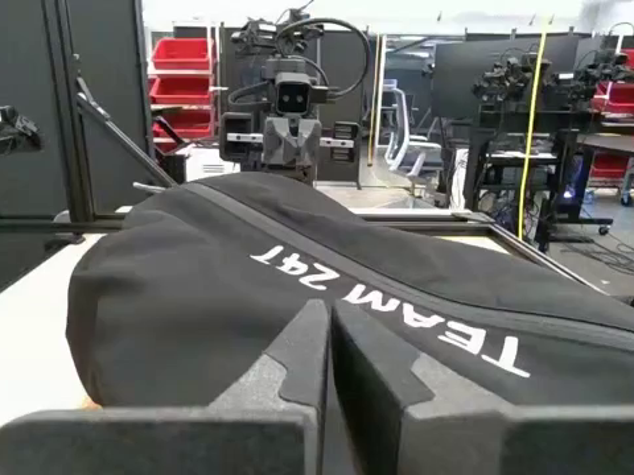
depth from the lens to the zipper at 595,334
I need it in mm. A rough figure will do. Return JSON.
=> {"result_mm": 260}
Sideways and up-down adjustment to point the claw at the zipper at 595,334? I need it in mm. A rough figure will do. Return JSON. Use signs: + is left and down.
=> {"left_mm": -181, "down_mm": 90}
